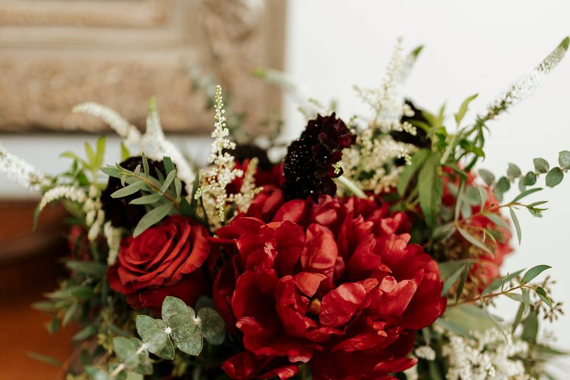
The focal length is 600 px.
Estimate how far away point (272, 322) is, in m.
0.37
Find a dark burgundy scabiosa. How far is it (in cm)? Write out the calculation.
Location: (315, 158)
Edges: (291, 199), (336, 118)
Apparent size = sqrt((336 - 291)**2 + (199 - 118)**2) = 93 px
Real size ~ 6.0 cm
Distance = focal length * real size / apparent size = 600 * 6.0 / 93 = 38.7 cm
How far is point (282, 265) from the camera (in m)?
0.37
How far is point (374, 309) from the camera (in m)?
0.35
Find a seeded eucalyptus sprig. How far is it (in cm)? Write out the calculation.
Location: (149, 190)
Edges: (106, 166), (179, 210)
Apparent size = sqrt((179 - 106)**2 + (210 - 166)**2) = 85 px
Real size ~ 5.4 cm
Distance = focal length * real size / apparent size = 600 * 5.4 / 85 = 38.1 cm
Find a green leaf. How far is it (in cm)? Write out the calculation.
Location: (430, 189)
Edges: (430, 227), (431, 153)
Apparent size = sqrt((431 - 430)**2 + (227 - 153)**2) = 74 px
Real size ~ 5.2 cm
Distance = focal length * real size / apparent size = 600 * 5.2 / 74 = 42.2 cm
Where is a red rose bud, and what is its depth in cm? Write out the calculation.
Location: (162, 264)
Edges: (117, 291), (207, 236)
Apparent size = sqrt((207 - 117)**2 + (291 - 236)**2) = 105 px
Real size ~ 6.9 cm
Distance = focal length * real size / apparent size = 600 * 6.9 / 105 = 39.4 cm
